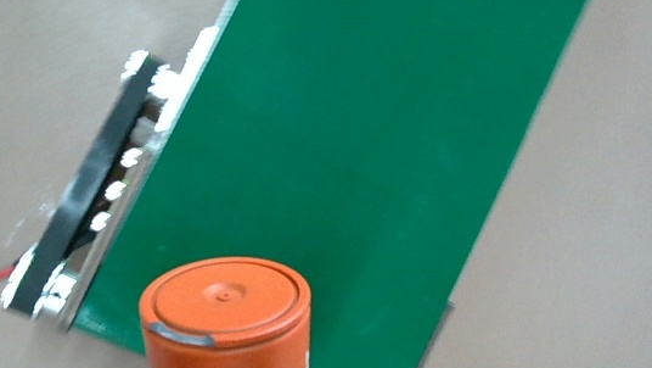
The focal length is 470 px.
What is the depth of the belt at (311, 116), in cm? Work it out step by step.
Real size ≈ 14.5 cm
Edge pixels: (204, 67), (492, 201)
Size in pixels = √((492 - 204)² + (201 - 67)²) = 318 px
Depth = focal length × real size / size in pixels = 470 × 14.5 / 318 = 21.4 cm
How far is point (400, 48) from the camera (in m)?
0.20
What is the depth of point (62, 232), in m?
0.19
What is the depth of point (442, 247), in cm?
21.9
